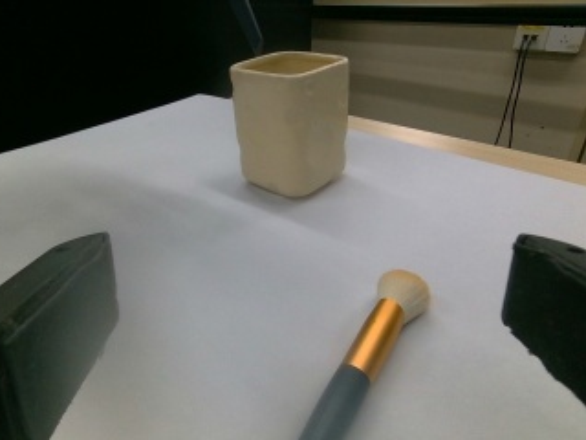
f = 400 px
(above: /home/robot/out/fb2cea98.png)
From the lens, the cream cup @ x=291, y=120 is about 31cm away.
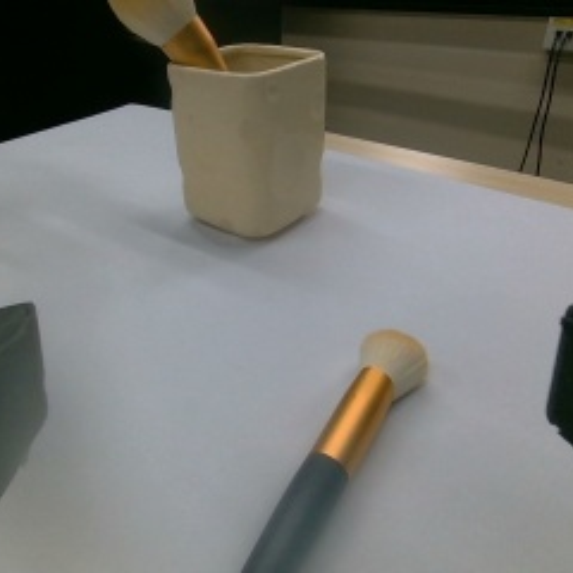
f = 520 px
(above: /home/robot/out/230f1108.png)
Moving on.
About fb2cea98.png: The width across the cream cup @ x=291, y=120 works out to 10cm.
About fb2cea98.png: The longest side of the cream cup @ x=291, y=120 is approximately 14cm.
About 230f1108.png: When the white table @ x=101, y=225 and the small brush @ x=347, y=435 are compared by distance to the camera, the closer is the small brush.
